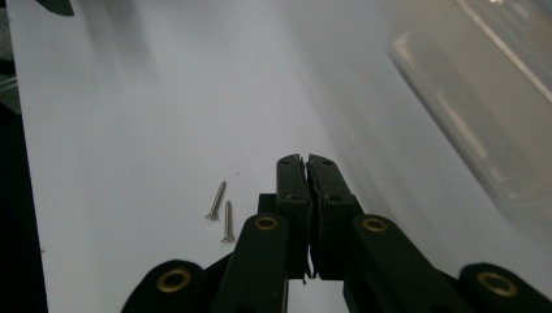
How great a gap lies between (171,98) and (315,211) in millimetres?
158

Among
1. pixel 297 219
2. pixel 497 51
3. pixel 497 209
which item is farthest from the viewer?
pixel 497 51

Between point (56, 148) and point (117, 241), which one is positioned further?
point (56, 148)

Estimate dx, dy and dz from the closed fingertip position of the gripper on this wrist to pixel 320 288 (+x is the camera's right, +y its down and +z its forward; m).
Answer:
(0.016, 0.066, 0.042)

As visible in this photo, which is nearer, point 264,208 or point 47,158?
point 264,208

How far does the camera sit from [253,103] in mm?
193

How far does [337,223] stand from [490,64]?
183mm

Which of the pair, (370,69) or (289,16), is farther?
(289,16)

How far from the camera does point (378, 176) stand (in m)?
0.17

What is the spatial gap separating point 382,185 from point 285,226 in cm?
11.6

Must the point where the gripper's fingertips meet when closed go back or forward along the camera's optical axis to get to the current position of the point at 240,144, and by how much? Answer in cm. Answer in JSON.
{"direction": "forward", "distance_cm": 7.3}

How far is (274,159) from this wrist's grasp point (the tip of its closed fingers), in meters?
0.07

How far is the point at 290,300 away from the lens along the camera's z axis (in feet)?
0.50

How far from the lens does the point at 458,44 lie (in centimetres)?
19.0

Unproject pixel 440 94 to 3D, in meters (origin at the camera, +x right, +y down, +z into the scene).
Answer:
(0.106, -0.040, 0.181)

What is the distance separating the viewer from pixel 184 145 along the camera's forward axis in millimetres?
189

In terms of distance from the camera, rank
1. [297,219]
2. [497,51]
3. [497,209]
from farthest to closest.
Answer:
1. [497,51]
2. [497,209]
3. [297,219]

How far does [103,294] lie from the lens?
166 mm

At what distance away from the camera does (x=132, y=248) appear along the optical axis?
17.2cm

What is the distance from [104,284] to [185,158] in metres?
0.09

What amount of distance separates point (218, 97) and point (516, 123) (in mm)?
189

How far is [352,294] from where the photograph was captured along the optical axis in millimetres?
70

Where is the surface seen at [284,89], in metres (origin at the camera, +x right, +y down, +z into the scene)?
(0.006, -0.046, 0.194)

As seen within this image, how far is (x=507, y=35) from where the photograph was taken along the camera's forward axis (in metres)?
0.18

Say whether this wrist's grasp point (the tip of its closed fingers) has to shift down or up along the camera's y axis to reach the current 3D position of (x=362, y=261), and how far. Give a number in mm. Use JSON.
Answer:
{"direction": "down", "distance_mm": 17}

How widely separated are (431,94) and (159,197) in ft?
0.61

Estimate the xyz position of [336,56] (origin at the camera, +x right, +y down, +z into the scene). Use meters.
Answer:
(0.043, -0.069, 0.197)
